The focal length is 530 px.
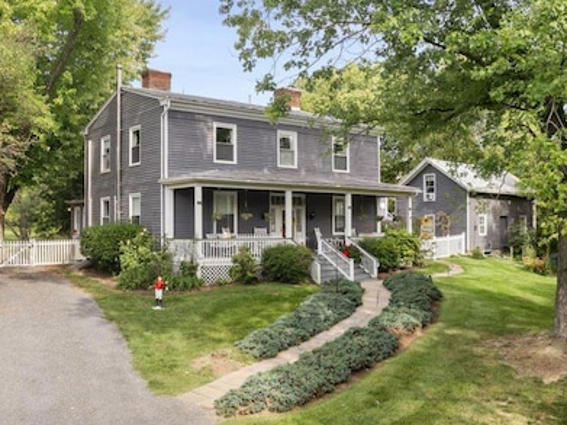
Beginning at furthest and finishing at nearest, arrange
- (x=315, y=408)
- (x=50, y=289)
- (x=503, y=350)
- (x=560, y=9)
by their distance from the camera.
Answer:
1. (x=50, y=289)
2. (x=503, y=350)
3. (x=315, y=408)
4. (x=560, y=9)

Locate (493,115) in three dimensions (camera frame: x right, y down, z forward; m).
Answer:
(4.32, -1.99, 10.67)

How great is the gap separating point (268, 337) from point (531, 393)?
16.4 feet

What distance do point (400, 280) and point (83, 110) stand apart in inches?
804

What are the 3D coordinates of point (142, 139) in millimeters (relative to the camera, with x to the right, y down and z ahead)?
(-5514, -2840, 21037)

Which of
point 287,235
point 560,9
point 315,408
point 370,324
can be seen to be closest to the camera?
point 560,9

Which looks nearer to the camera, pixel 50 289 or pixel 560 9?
pixel 560 9

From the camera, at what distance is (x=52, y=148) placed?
2748 cm

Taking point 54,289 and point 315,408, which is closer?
point 315,408

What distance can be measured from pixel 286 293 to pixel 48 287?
24.6ft

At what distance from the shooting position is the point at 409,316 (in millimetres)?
11518

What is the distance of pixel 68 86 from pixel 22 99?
8.97 metres

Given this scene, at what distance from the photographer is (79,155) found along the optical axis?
3044 centimetres

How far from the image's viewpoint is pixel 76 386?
8385 millimetres

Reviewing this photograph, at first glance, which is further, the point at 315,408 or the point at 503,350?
the point at 503,350

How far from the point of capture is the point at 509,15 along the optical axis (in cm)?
705

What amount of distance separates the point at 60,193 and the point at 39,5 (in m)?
14.5

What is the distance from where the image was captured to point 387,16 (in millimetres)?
8116

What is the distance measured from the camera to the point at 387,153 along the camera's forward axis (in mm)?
41717

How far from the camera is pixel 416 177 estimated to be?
3306 centimetres

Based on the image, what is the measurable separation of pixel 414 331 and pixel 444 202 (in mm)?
20906

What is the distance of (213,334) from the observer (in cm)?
1153

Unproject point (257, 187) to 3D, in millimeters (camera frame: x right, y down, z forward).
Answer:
(-926, -878, 19032)
